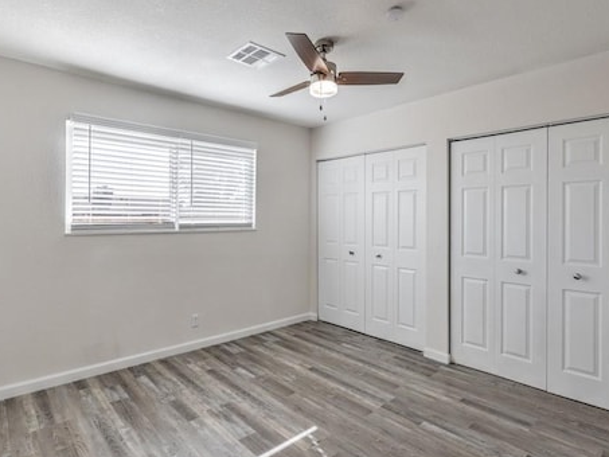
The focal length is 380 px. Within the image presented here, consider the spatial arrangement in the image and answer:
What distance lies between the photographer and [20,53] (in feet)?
8.61

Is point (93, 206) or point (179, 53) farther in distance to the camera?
point (93, 206)

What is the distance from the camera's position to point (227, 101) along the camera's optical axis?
3824 mm

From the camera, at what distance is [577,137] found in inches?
118

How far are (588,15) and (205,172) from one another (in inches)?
129

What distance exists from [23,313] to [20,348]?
27 centimetres

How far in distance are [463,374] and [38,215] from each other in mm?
3847

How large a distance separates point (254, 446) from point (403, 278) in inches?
96.3

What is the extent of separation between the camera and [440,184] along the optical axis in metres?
3.74

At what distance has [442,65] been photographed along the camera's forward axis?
298 centimetres

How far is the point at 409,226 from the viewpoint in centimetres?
410

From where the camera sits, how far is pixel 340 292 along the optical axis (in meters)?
4.82

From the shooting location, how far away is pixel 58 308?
118 inches

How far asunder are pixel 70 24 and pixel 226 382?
2.85 meters

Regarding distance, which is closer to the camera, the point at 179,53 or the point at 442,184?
the point at 179,53

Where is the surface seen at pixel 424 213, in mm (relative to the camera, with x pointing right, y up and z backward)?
(1223, 164, -3962)

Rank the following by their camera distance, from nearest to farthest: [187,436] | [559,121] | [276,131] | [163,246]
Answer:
[187,436]
[559,121]
[163,246]
[276,131]

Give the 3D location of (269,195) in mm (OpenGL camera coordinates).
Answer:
(-443, 409, -4603)

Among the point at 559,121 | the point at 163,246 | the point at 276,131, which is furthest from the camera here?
the point at 276,131

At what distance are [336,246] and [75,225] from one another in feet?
9.68

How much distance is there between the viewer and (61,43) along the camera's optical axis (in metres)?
2.50

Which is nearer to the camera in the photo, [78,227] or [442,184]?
[78,227]

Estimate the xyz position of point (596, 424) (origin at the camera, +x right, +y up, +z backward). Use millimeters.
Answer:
(1970, -1325, -2704)
